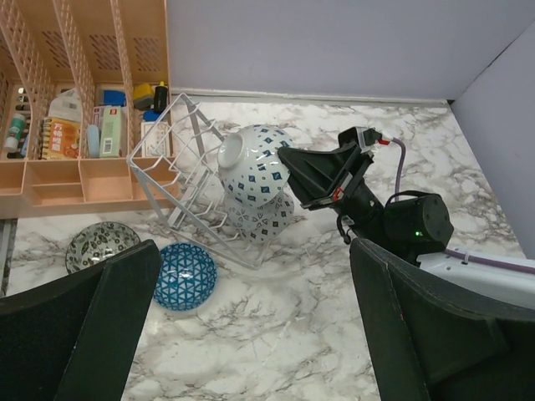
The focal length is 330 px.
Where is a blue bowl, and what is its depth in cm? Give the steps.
Position in the image: (188, 273)
Opposite edges: (181, 310), (191, 244)
Size in the image = sqrt((191 - 181)**2 + (310 - 244)**2) = 67 px
Actual size ~ 11.2 cm
Depth = focal length * actual size / size in the image = 330 * 11.2 / 67 = 55.2 cm
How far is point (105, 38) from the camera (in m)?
0.640
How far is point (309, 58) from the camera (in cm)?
78.6
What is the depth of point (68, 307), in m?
0.082
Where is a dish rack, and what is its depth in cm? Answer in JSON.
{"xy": [205, 195], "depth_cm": 68.2}
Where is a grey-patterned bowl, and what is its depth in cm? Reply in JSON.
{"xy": [103, 240], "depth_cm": 57.6}
